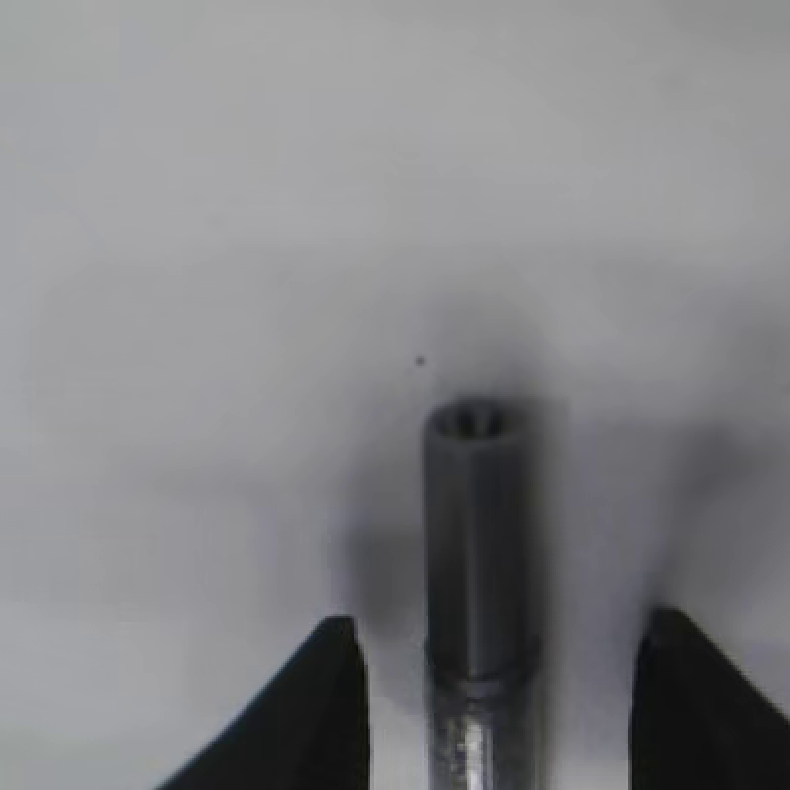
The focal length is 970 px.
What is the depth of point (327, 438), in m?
0.12
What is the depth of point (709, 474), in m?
0.11
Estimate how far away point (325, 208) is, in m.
0.10
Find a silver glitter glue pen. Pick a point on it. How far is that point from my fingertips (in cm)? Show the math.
Where the fingertips would meet: at (493, 641), depth: about 12.1 cm
Silver glitter glue pen: at (484, 618), depth: about 10.9 cm
Forward = object depth - fingertip depth = 10.9 - 12.1 = -1.2 cm
Right of the fingertips: about -0.1 cm
Down from the fingertips: about -0.5 cm
Distance = sqrt(forward^2 + right^2 + down^2) = sqrt((-1.2)^2 + (-0.1)^2 + (-0.5)^2) = 1.3 cm
